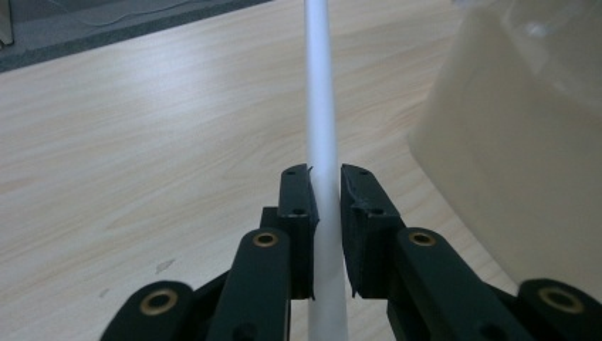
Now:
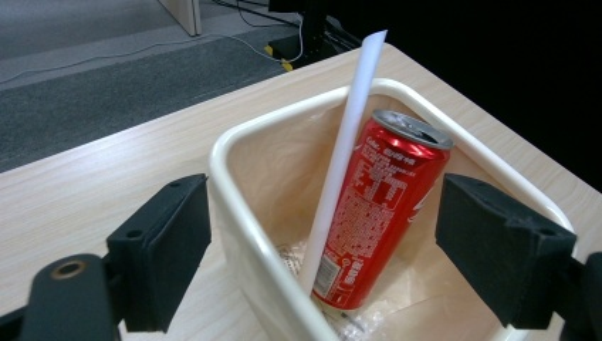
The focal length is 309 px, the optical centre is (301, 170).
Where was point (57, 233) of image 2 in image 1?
[210, 91]
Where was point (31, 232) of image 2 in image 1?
[185, 87]
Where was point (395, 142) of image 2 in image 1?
out of view
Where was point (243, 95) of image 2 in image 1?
out of view
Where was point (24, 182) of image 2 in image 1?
[172, 43]
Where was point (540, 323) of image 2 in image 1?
on the gripper
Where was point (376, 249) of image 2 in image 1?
out of view
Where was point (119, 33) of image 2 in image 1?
out of view
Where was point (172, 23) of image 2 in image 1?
out of view
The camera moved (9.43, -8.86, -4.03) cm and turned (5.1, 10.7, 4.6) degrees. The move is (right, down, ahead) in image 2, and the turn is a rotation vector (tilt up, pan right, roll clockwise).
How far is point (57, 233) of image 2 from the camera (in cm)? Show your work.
In image 1: (210, 91)
Lens distortion: small
Without the rotation = (210, 91) rotated by (-5.1, -10.7, -4.6) degrees = (140, 125)
Shift in y = 125 - 233 = -108 px
Pixels from centre = 125 - 170 = -45 px
Depth = (focal length · move down - pixels from centre · move ahead) / shift = (309 · (-8.86) - (-45) · (-4.03)) / (-108) = (-2737.74 - 181.35) / (-108) = -2919.09 / (-108) = 27.0 cm
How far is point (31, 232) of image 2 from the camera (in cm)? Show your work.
In image 1: (185, 87)
Lens distortion: small
Without the rotation = (185, 87) rotated by (-5.1, -10.7, -4.6) degrees = (111, 122)
Shift in y = 122 - 232 = -110 px
Pixels from centre = 122 - 170 = -48 px
Depth = (focal length · move down - pixels from centre · move ahead) / shift = (309 · (-8.86) - (-48) · (-4.03)) / (-110) = (-2737.74 - 193.44) / (-110) = -2931.18 / (-110) = 26.6 cm
